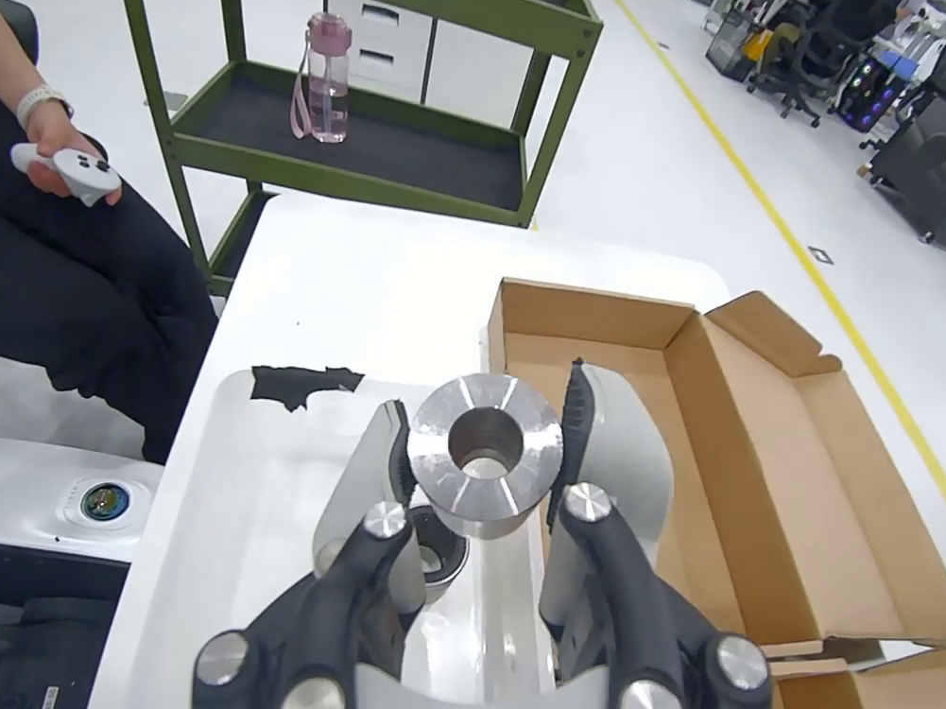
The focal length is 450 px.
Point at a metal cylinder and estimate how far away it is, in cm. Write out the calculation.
Location: (465, 423)
Endpoints: (444, 385), (528, 511)
Apparent size = sqrt((528 - 444)**2 + (511 - 385)**2) = 151 px
Physical size ~ 3.9 cm
Distance from the camera = focal length * physical size / apparent size = 450 * 3.9 / 151 = 11.6 cm
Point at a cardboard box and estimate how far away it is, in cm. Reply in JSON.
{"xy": [797, 534], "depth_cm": 34.7}
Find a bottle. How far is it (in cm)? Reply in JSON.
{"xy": [331, 35], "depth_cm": 74.6}
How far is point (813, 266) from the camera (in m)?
1.934
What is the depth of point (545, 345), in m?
0.473
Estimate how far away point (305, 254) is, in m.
0.472
